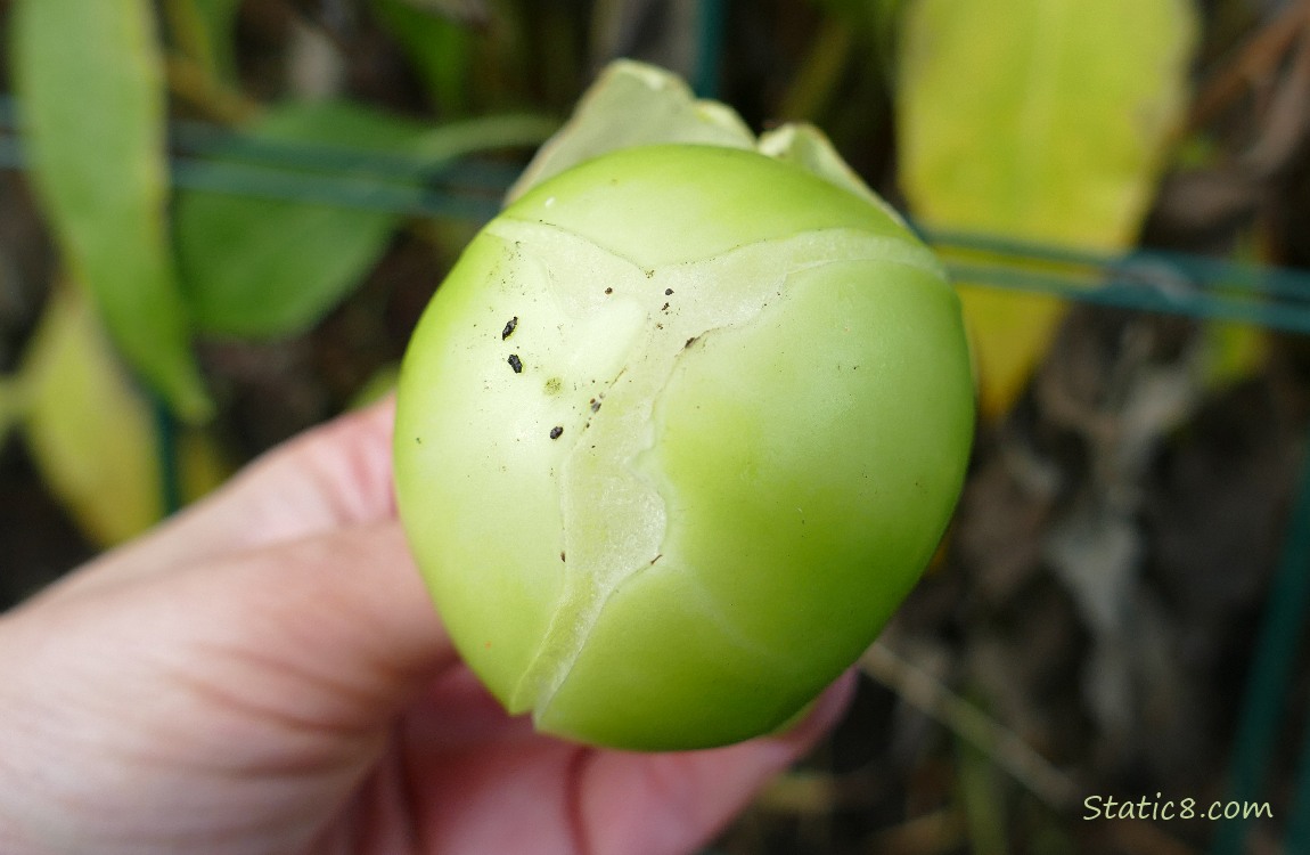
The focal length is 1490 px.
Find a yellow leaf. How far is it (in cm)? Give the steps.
Position in the image: (99, 428)
Endpoints: (42, 320), (149, 524)
Size in the image = √((149 - 42)² + (524 - 320)²) = 230 px
Physical size ≈ 3.6 cm
Distance = focal length × physical size / size in the image = 1490 × 3.6 / 230 = 23.3 cm
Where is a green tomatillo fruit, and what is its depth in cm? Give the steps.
Position in the image: (679, 444)
Endpoints: (538, 722), (820, 181)
Size in the image = √((820 - 538)² + (722 - 181)²) = 610 px
Physical size ≈ 5.0 cm
Distance = focal length × physical size / size in the image = 1490 × 5.0 / 610 = 12.2 cm
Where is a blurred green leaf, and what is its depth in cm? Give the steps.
Position in the image: (308, 236)
Endpoints: (190, 296), (539, 119)
Size in the image = √((539 - 190)² + (296 - 119)²) = 391 px
Physical size ≈ 5.6 cm
Distance = focal length × physical size / size in the image = 1490 × 5.6 / 391 = 21.3 cm
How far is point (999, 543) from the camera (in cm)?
22.6
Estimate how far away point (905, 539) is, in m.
0.12
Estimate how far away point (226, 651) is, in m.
0.14
